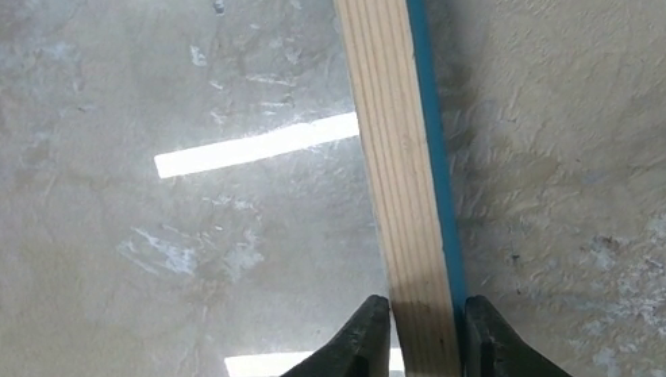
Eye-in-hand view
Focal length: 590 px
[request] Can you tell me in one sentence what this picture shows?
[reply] Two black gripper fingers are positioned on either side of a long strip with a bare wood face and a blue side, above a mottled grey surface with bright white bands on it.
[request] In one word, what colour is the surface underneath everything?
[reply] Grey
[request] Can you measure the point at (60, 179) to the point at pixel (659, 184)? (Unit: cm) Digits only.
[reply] 16.6
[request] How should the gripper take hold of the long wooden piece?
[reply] Pinch it across its narrow width.
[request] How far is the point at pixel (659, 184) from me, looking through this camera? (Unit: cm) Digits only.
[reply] 13.1
